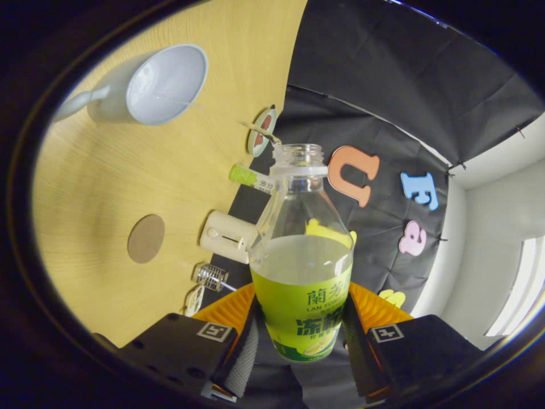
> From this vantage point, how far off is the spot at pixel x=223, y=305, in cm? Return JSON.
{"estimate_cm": 10}
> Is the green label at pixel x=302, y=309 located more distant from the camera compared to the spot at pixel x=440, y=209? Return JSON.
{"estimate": false}
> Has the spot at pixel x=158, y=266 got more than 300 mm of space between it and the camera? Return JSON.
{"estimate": true}
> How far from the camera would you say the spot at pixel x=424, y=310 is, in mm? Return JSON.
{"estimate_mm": 791}
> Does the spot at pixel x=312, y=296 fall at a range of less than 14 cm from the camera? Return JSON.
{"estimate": true}
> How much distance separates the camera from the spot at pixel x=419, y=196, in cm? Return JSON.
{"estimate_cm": 87}
